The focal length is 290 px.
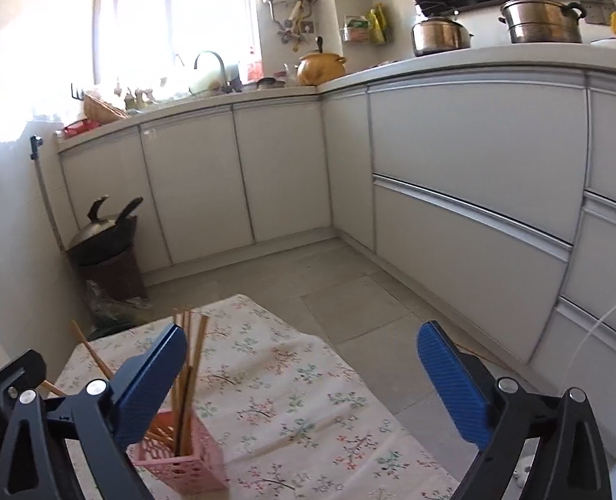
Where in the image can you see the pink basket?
[187,456]

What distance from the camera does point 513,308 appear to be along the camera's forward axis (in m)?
0.538

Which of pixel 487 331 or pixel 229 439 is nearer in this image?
pixel 229 439

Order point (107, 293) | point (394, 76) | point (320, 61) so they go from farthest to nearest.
point (320, 61), point (107, 293), point (394, 76)

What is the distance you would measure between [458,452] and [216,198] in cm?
122.9

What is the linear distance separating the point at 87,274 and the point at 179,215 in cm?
47.5

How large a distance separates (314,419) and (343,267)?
92.0 cm

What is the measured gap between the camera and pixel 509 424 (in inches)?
1.84

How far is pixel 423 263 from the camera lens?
84.8 centimetres

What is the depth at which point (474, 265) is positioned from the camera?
0.645 m

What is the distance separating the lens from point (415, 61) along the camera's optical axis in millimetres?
583

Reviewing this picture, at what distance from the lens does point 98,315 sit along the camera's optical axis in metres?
0.774

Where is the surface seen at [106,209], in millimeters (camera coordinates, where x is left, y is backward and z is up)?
(853, -994, 170)

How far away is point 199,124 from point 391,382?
3.742ft

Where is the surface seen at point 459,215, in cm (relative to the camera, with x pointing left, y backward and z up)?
(-38.5, -65.6, 8.7)

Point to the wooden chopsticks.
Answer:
(189, 358)

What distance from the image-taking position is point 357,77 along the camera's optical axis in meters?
0.837

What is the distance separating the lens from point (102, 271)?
844 mm

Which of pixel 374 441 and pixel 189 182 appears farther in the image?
pixel 189 182
